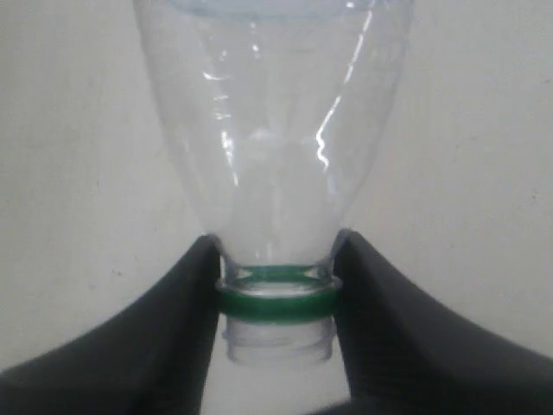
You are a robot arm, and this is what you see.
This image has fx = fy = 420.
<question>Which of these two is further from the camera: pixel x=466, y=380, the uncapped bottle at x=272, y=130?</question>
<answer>The uncapped bottle at x=272, y=130</answer>
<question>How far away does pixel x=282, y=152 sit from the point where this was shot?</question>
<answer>24.2 cm</answer>
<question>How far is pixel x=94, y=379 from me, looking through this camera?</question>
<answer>5.8 cm</answer>
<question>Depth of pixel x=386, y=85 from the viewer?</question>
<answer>24.5 cm</answer>
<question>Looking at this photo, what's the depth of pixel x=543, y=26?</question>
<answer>24.2 cm</answer>
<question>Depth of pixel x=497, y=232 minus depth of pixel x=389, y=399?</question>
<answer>14.7 cm</answer>
